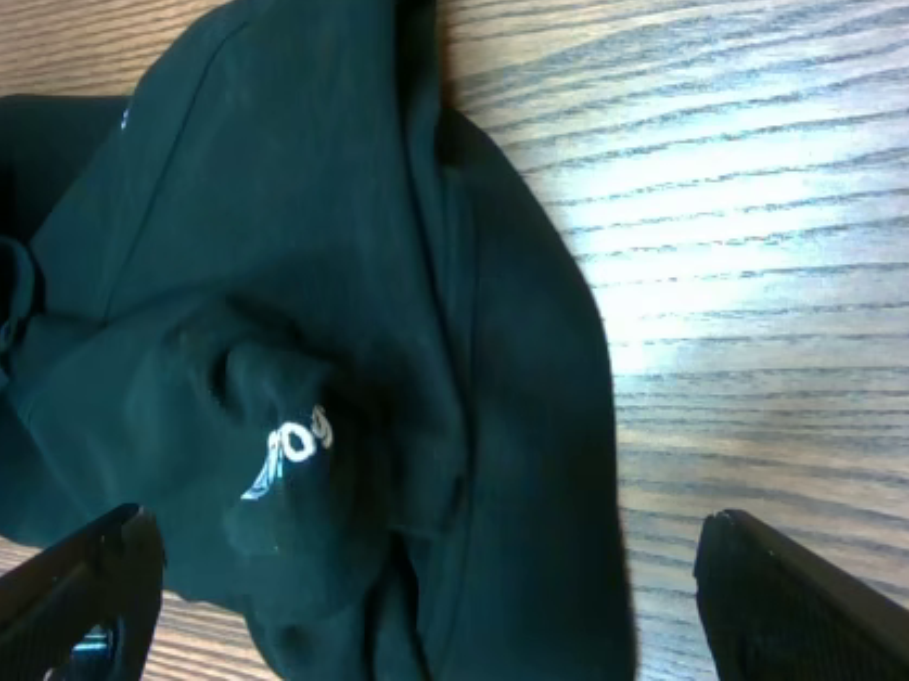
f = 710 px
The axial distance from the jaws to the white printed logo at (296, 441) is 6.3 cm.
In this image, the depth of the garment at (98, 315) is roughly 25.0 cm.
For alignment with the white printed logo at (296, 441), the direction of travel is left.
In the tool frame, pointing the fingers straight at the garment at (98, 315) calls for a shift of 11.8 cm left and 4.2 cm down.
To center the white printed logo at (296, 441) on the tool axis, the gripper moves 3.1 cm left and 3.0 cm down.
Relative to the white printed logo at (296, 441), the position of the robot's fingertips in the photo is lower.
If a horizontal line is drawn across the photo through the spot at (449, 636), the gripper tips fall above it.
